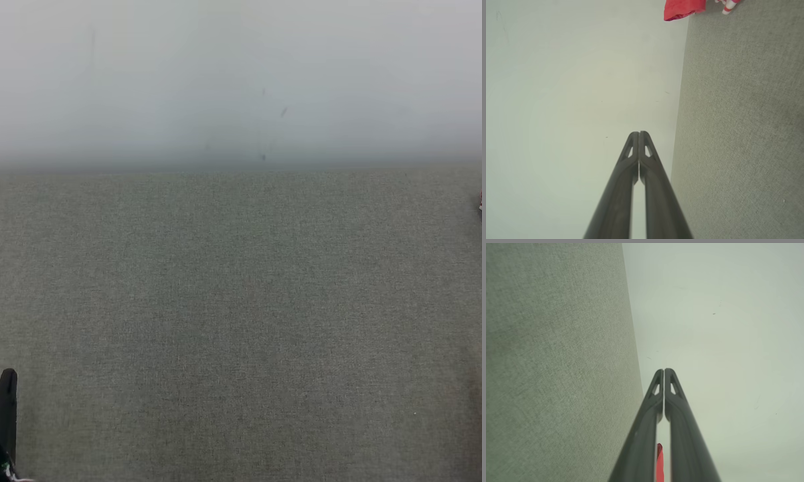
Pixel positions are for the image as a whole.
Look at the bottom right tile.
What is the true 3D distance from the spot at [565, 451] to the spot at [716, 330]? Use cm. 46.1 cm
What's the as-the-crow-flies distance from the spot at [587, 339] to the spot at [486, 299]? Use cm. 11.6 cm
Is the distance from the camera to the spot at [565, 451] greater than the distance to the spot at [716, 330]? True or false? false
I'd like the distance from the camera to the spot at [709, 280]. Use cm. 42.2 cm
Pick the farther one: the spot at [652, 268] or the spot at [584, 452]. the spot at [652, 268]
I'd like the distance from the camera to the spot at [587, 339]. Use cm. 22.6 cm
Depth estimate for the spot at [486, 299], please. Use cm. 11.4 cm
